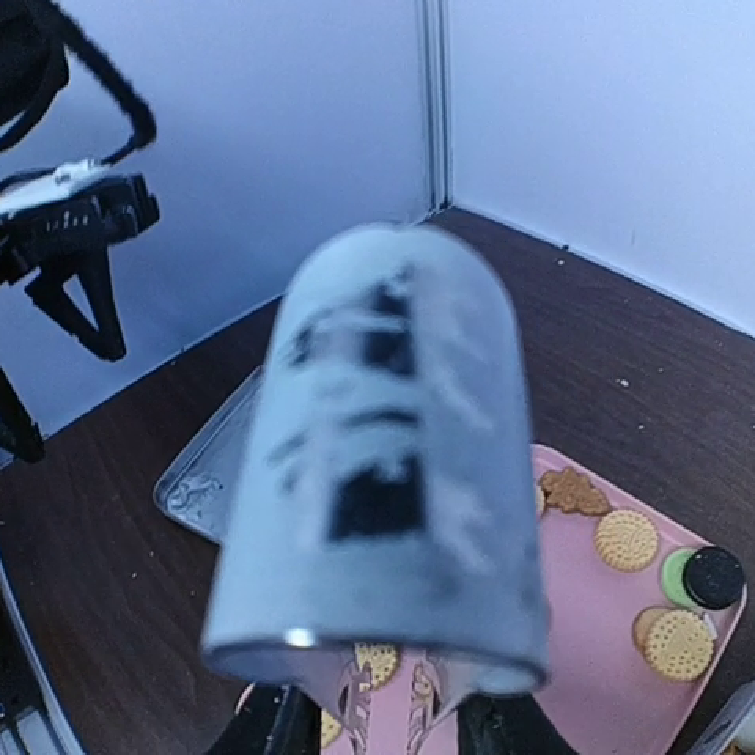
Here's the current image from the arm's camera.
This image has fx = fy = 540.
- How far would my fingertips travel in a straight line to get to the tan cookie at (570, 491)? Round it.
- The gap is 31 centimeters.
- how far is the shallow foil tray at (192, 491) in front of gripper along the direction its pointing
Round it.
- Roughly 27 centimeters.
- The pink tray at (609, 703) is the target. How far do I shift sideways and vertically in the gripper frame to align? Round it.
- The sideways and vertical offset from the gripper's axis to the pink tray at (609, 703) is 14 centimeters to the right and 20 centimeters down.
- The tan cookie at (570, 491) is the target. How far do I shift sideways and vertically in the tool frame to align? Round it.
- To line the gripper up with the tan cookie at (570, 491) in its own frame, it should move 14 centimeters to the right and 14 centimeters down.
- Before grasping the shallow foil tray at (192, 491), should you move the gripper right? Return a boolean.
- False
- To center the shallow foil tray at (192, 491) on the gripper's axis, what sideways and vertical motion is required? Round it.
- It's 15 centimeters to the left and 16 centimeters down in the gripper's frame.
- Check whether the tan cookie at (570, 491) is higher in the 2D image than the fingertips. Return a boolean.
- True.
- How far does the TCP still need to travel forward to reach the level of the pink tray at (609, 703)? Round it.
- It's 10 centimeters.
